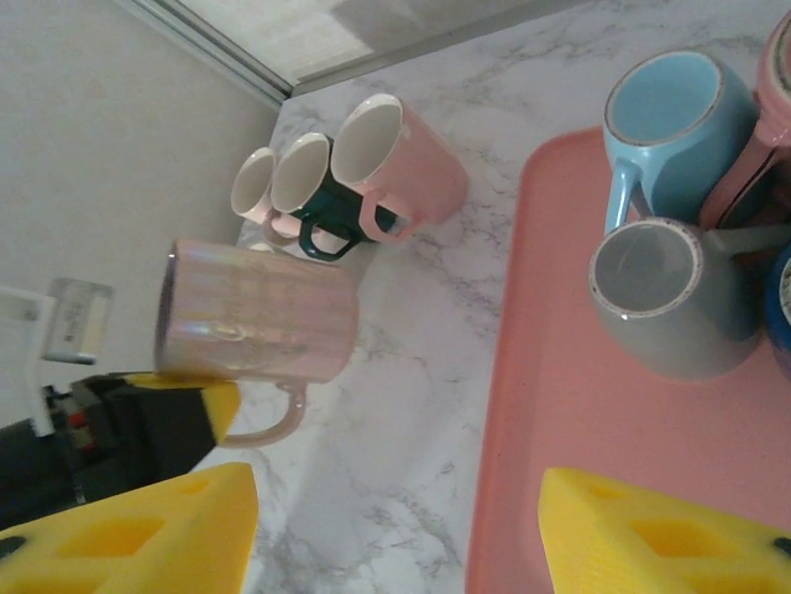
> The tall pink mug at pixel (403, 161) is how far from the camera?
about 15.3 inches
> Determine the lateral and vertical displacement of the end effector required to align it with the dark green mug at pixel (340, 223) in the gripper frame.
left: 2.3 inches, then down: 2.2 inches
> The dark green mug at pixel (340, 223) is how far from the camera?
about 18.5 inches
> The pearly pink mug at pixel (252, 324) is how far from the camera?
about 11.1 inches
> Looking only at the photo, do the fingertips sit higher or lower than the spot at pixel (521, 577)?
higher
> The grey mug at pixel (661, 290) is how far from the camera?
about 9.0 inches
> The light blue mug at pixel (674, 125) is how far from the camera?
about 9.6 inches
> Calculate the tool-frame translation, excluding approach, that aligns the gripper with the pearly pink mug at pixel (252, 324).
left: 3.4 inches, then down: 2.3 inches
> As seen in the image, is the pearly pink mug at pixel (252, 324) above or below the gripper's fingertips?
above
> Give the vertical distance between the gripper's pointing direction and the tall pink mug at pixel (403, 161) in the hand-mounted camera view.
up: 0.4 inches
